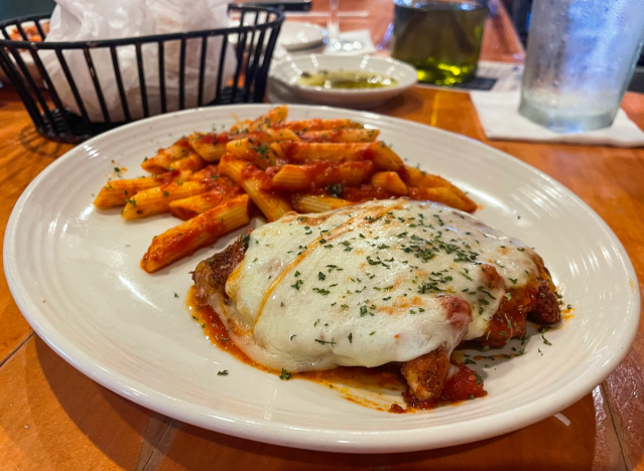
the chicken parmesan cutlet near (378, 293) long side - 0.16 meters
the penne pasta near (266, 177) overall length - 0.21 meters
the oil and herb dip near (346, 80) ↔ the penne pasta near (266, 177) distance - 0.21 meters
